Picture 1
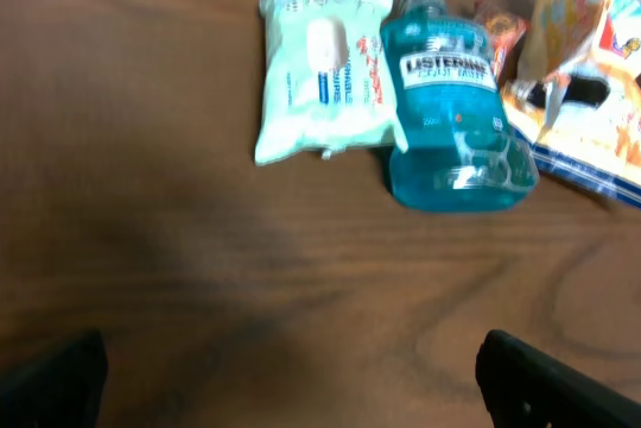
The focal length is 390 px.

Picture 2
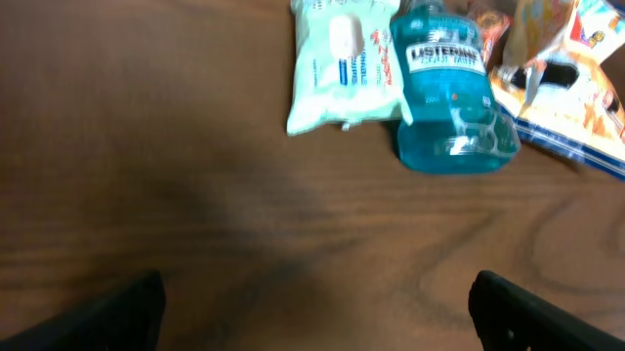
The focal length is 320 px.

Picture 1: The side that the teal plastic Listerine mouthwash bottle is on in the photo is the right.
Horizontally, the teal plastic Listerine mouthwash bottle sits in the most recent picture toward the right.
